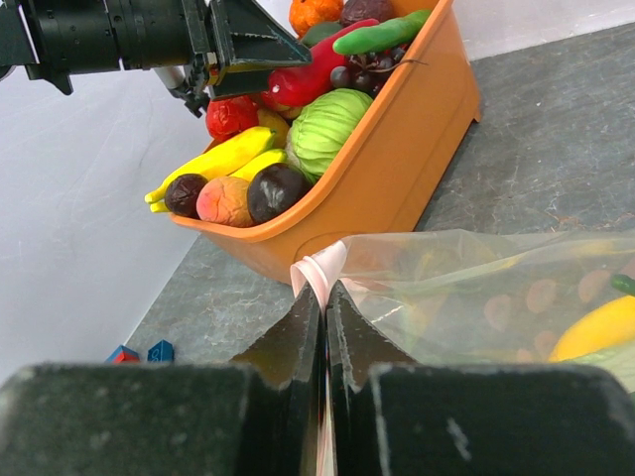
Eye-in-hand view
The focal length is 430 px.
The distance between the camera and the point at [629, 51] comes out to 47.2cm.
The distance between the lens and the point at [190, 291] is 71.4cm.
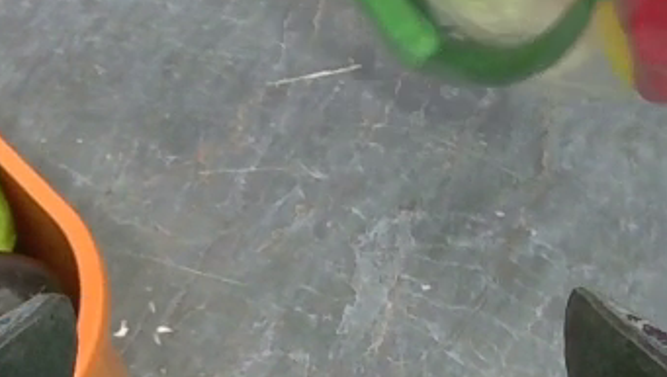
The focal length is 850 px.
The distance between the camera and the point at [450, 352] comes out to 48.9cm.
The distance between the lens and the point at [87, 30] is 65.5cm.
